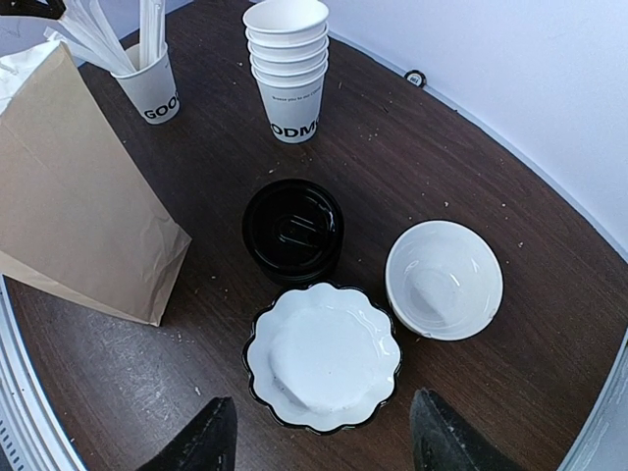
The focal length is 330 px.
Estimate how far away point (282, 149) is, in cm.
43.1
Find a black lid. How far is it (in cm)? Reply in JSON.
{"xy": [292, 225], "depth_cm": 30.5}
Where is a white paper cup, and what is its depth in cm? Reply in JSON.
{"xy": [149, 87], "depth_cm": 38.9}
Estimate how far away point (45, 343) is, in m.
0.307
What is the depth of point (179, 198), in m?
0.397
